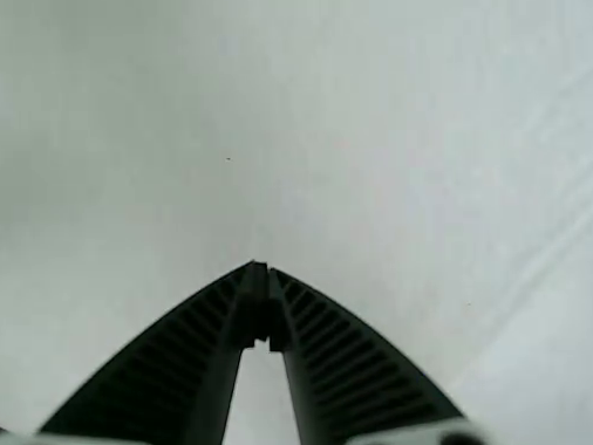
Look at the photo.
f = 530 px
> Check which of the point at 586,156 and the point at 321,323 is farther from the camera.
the point at 586,156
> Looking at this photo, what's the depth of the point at 469,279? Roughly is fine.
21cm
> Does the camera see the point at 557,210 at a greater distance than the point at 429,430?
yep
> Need depth of the point at 331,313 from the camera. Roughly is fine.
11cm
> Say the depth of the point at 268,36. Roughly is fine.
19cm
> Judging from the image, how far is the point at 429,430 from the point at 331,313? Roughly is fine.
4cm
> Checking: how far is the point at 268,36 from the point at 469,279? Roughly is fine.
12cm
